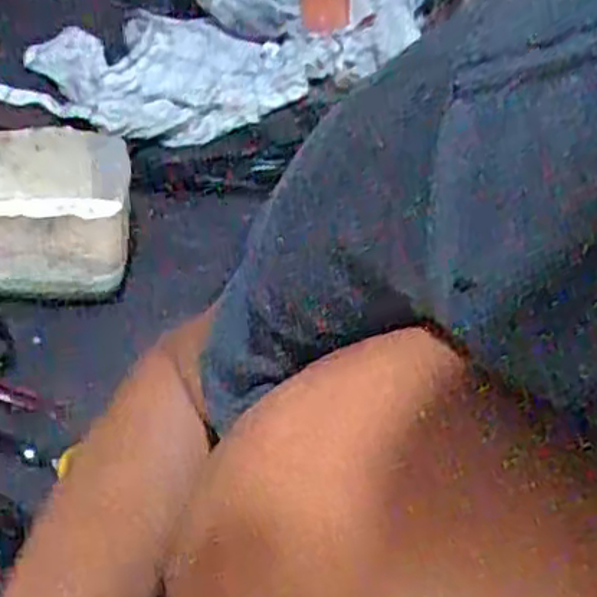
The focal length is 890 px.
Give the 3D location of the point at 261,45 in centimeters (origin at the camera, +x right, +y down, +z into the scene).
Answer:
(-4.7, -30.0, 107.2)

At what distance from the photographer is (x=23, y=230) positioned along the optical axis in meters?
0.739

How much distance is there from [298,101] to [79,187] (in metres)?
0.278

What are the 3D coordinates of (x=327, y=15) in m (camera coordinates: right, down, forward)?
(0.030, -0.326, 1.053)

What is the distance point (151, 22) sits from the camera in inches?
40.58

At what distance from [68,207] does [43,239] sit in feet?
0.460

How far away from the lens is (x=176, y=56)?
1.019m

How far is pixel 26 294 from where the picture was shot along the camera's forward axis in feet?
2.530

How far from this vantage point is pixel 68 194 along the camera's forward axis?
874 mm

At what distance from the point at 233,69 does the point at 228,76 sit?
15mm

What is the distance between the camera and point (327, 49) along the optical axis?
1.041 meters

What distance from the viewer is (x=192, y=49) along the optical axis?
103.2cm

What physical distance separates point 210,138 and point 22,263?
0.292 meters

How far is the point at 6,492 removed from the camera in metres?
0.635

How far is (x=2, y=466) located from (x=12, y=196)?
315 millimetres

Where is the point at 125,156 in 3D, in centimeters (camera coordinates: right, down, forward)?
(-17.3, -14.2, 88.0)

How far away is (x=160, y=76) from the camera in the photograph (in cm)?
99.5
